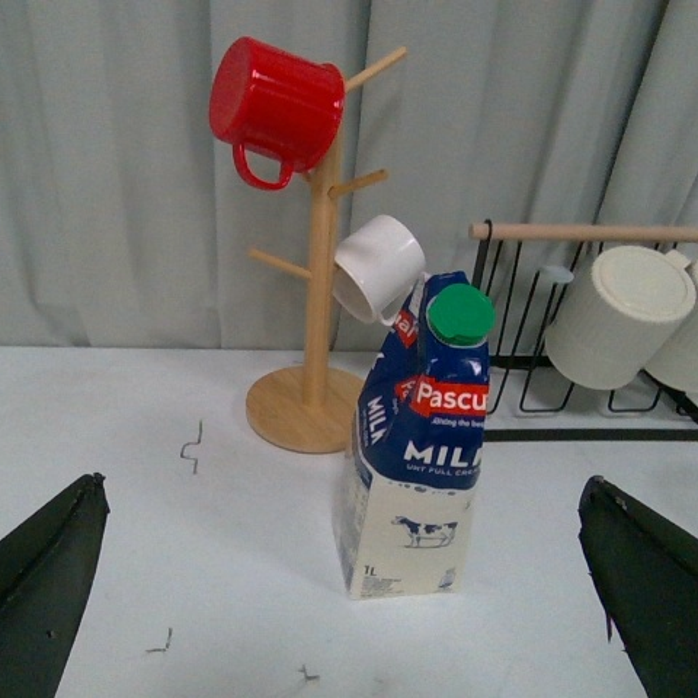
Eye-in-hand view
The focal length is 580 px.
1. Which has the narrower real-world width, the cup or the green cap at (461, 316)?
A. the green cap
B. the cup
A
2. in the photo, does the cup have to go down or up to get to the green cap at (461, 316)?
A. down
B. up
A
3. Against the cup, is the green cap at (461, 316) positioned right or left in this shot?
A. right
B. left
A
